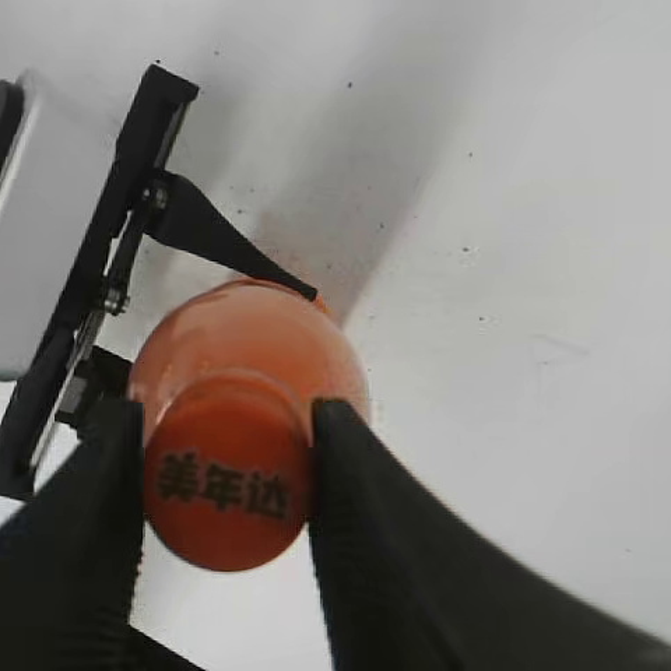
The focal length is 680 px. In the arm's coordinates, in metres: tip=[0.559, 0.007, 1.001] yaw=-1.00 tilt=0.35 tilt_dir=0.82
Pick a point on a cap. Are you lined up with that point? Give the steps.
Cap: at (229, 484)
Going straight down, the gripper lands at: (230, 453)
Gap right in the image: about 0.000 m
Gap up in the image: about -0.002 m
Image right, in the arm's axes = (cos(yaw), sin(yaw)) = (cos(-1.00), sin(-1.00)) = (0.540, -0.841)
Image up, in the arm's axes = (-sin(yaw), cos(yaw)) = (0.841, 0.540)
Move = gap right * image right + gap up * image up = 0.000 * (0.540, -0.841) + (-0.002) * (0.841, 0.540) = (-0.002, -0.001) m
Target = tip + move = (0.559, 0.007) + (-0.002, -0.001) = (0.557, 0.006) m
Distance to move = sqrt((-0.002)^2 + (-0.001)^2) = 0.002 m
Lined up (within 0.02 m)? 0.002 < 0.02, so yes
